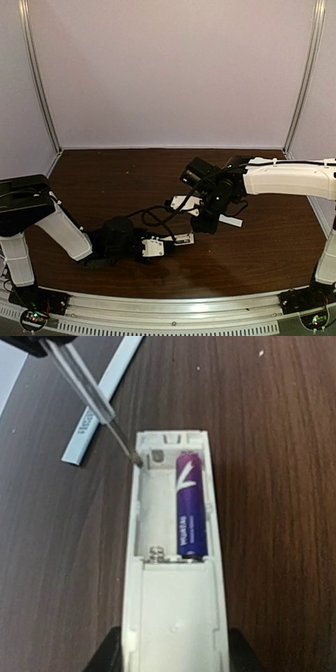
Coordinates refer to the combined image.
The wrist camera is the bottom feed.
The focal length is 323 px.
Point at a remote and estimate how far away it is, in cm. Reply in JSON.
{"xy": [172, 620], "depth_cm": 8.1}
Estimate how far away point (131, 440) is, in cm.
19.6
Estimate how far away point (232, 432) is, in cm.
14.3
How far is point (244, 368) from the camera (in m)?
0.154
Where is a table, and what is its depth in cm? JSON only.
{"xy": [317, 428], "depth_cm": 11.4}
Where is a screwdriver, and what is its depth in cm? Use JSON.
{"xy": [98, 406], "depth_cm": 10.2}
